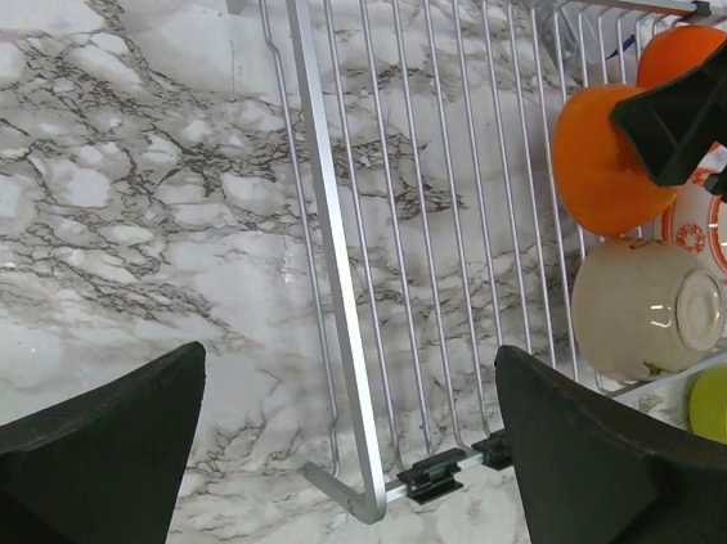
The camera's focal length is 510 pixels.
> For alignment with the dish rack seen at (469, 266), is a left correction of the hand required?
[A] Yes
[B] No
[B] No
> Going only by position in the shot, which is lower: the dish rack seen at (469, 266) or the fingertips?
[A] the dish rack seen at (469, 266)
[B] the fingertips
[B] the fingertips
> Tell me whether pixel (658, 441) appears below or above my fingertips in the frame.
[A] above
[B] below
[B] below
